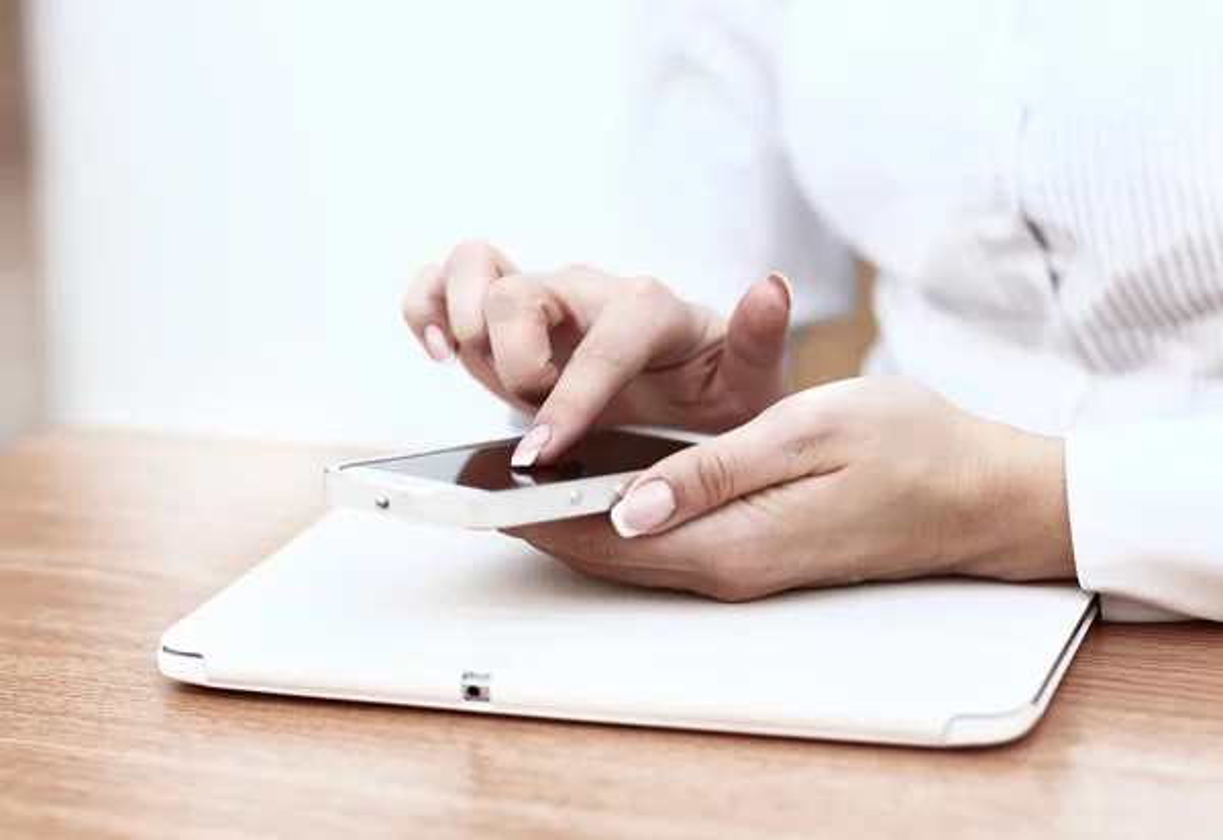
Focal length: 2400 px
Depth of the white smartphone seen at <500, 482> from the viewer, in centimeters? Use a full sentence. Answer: Along the camera's viewing axis, the white smartphone seen at <500, 482> is 67.1 cm out.
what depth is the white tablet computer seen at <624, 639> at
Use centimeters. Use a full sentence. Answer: Seen from the camera, the white tablet computer seen at <624, 639> lies at a depth of 66.2 cm.
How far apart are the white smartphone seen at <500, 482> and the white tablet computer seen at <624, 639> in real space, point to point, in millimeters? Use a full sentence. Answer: From the white smartphone seen at <500, 482> to the white tablet computer seen at <624, 639> it is 56 mm.
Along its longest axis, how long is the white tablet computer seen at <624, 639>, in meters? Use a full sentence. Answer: The true length of the white tablet computer seen at <624, 639>, not its pixel size, is 0.247 m.
